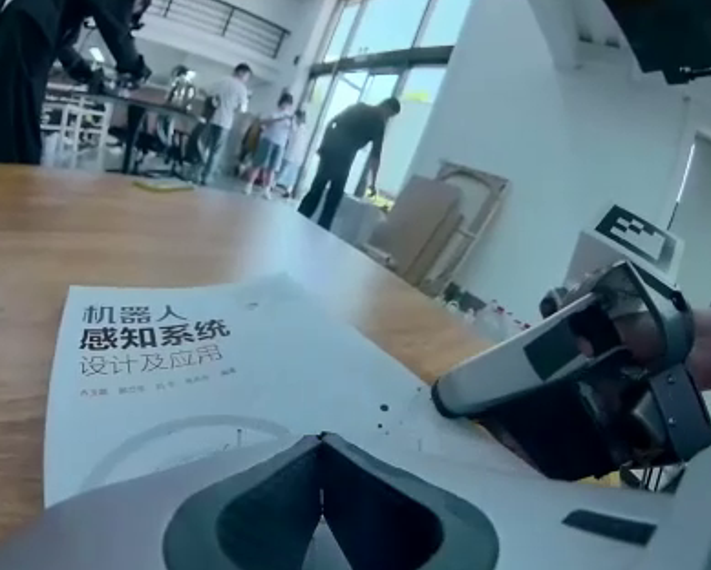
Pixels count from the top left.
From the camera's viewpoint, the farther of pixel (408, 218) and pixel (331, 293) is pixel (408, 218).
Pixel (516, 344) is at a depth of 13 centimetres.
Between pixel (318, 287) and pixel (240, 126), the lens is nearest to pixel (318, 287).
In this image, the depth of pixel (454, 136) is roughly 262 centimetres.
